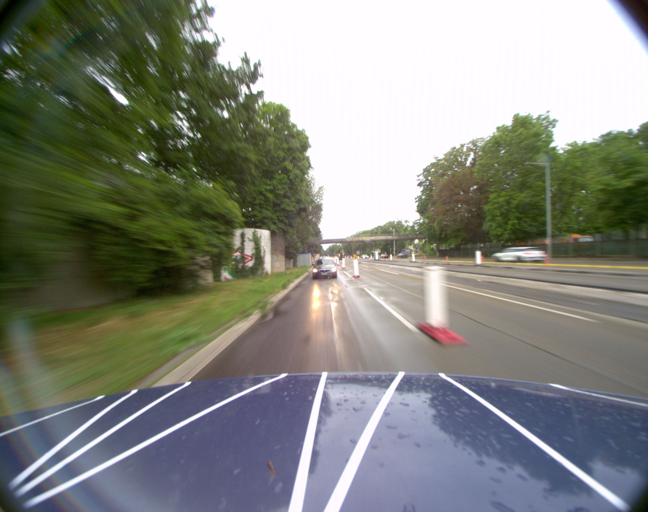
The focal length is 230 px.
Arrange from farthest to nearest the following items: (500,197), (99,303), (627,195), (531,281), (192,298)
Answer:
(500,197) > (627,195) > (531,281) > (192,298) > (99,303)

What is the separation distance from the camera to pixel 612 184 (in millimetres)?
19150

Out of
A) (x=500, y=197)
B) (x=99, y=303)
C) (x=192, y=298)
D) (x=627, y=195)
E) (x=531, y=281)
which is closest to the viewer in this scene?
(x=99, y=303)

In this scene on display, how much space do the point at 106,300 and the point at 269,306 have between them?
5334 mm

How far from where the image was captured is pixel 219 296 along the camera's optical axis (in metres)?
9.01

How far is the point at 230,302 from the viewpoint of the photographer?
26.0ft

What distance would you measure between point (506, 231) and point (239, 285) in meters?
34.7

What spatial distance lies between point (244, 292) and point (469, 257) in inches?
1741

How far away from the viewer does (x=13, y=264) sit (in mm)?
3175

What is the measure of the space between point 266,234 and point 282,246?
504cm

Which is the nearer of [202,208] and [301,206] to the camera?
[202,208]

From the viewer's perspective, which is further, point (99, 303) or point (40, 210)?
point (99, 303)

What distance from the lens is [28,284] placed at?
13.0 feet

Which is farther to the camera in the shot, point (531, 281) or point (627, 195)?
point (627, 195)

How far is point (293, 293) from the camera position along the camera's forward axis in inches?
419

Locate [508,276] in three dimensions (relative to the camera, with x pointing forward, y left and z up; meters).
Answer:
(12.15, -9.81, -0.98)

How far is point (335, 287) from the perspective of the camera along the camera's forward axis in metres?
11.9

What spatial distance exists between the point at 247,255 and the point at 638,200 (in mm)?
33158

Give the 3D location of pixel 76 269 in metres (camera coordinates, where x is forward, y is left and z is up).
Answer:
(6.64, 7.25, -0.32)

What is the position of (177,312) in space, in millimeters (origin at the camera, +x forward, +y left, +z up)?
(6715, 4368, -1590)

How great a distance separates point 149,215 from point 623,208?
33782mm

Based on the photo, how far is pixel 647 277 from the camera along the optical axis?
9793 millimetres

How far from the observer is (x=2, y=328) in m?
2.76
